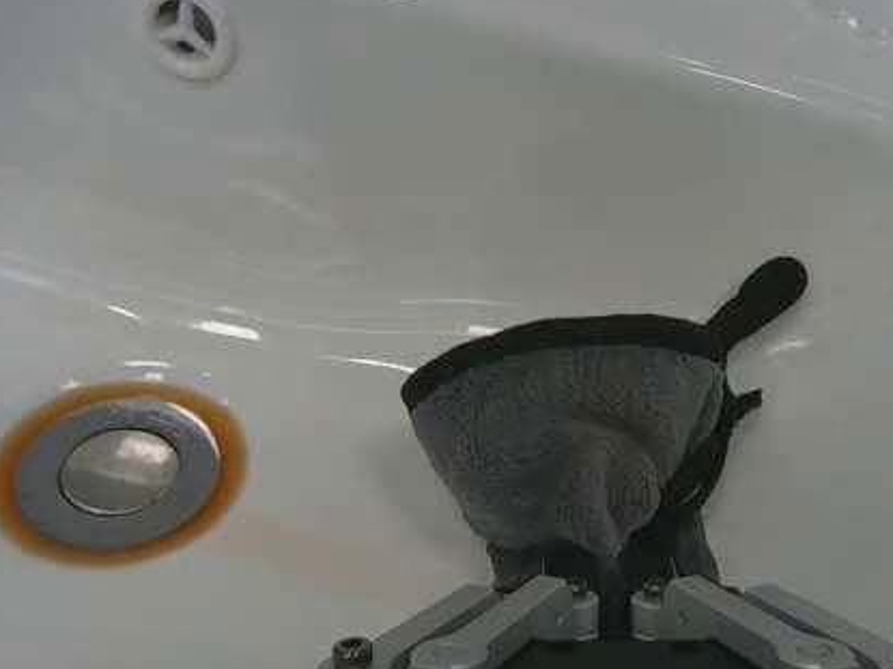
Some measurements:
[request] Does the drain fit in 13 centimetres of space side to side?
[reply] yes
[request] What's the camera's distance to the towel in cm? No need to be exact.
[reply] about 21 centimetres
